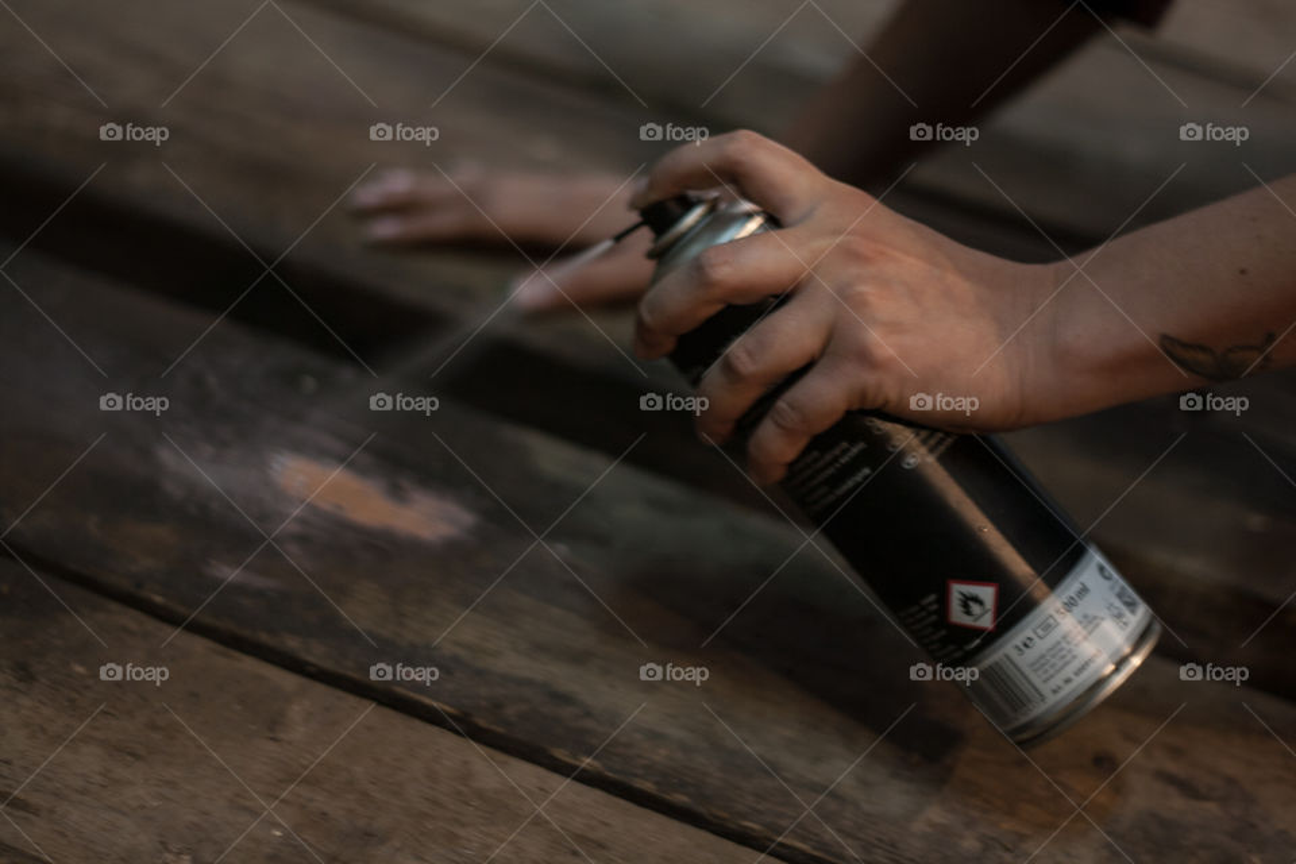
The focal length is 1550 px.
The black spray can seen at x=942, y=532 is less than 800 millimetres from camera, true?
Answer: Yep
What distance separates pixel x=123, y=219 from the camera? [millimeters] Roughly is fine.
Answer: Seen from the camera, pixel x=123, y=219 lies at a depth of 729 millimetres.
Check if pixel x=961, y=408 is closer to camera than pixel x=648, y=402.
Answer: Yep
How far into the scene is pixel x=115, y=463, counting from the camera? [millimeters] Roughly is fine.
Answer: Pixel x=115, y=463 sits 597 millimetres from the camera.
Any idea how far pixel x=961, y=408 is from the black spray can seen at x=942, y=532? [millimeters] Roughly is fine.
Answer: The vector from pixel x=961, y=408 to the black spray can seen at x=942, y=532 has a length of 42 millimetres.
